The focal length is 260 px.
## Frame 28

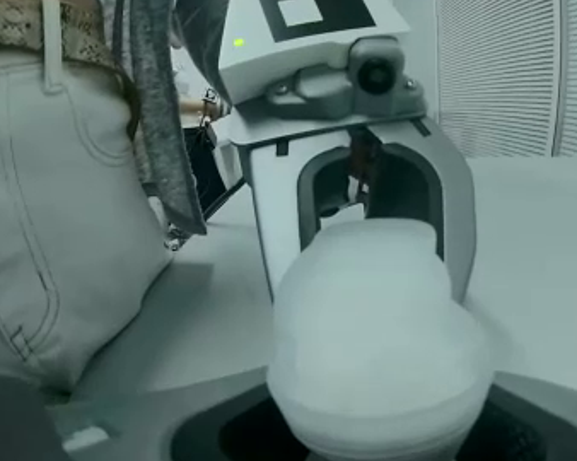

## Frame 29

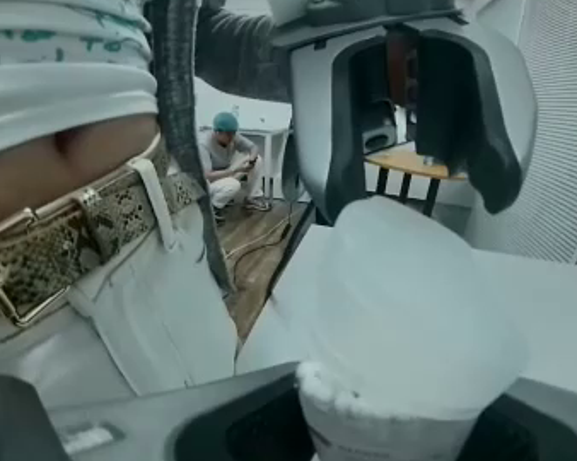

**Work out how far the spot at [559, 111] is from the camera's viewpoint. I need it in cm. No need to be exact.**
74cm

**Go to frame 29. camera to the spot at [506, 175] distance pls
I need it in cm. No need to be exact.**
6cm

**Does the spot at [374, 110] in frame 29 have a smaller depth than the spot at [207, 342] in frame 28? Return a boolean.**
true

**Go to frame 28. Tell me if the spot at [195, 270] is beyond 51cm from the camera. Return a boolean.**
false

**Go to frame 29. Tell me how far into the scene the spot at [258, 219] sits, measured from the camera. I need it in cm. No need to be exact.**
277cm

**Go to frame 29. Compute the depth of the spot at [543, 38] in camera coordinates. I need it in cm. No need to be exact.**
81cm

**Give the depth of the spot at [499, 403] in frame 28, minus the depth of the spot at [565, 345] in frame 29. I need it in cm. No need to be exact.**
-18cm

